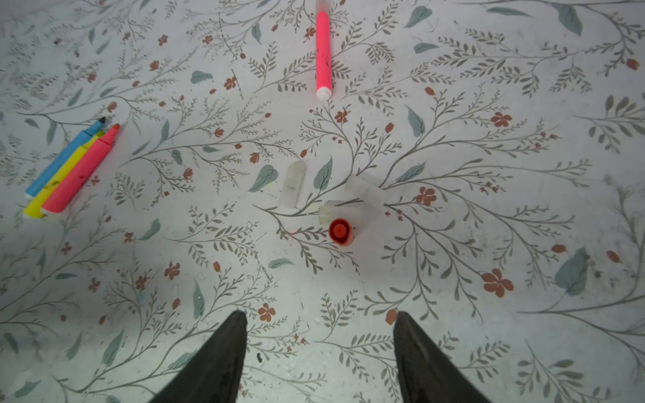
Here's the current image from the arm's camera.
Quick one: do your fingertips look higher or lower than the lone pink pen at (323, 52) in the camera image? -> lower
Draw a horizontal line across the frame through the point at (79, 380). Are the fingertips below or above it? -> above
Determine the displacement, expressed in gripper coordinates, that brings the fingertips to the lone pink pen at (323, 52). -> right: 7 mm, up: 107 mm, forward: 209 mm
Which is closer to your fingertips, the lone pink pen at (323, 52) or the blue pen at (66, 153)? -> the lone pink pen
